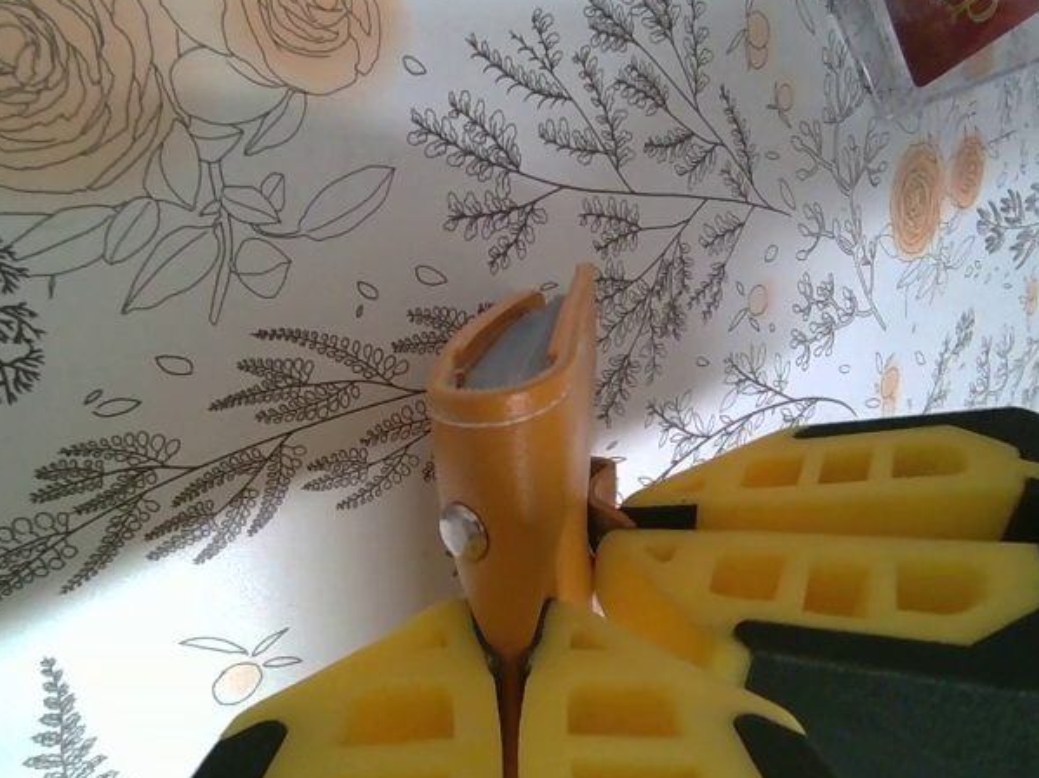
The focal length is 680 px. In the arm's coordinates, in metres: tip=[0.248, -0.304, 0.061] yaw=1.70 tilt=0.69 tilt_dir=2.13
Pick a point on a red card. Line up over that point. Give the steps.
Red card: at (947, 19)
Where the gripper would land: (362, 542)
Error right in the image ≈ 0.177 m
Error up in the image ≈ 0.118 m
Image right, in the arm's axes = (cos(yaw), sin(yaw)) = (cos(1.70), sin(1.70)) = (-0.129, 0.992)
Image up, in the arm's axes = (-sin(yaw), cos(yaw)) = (-0.992, -0.129)
Move = error right × image right + error up × image up = 0.177 × (-0.129, 0.992) + 0.118 × (-0.992, -0.129) = (-0.140, 0.160) m
New position = tip + move = (0.248, -0.304) + (-0.140, 0.160) = (0.108, -0.144) m
Length of the move = √((-0.140)² + 0.160²) = 0.213 m
Lined up before moving (within 0.02 m)? 0.213 ≥ 0.02, so no
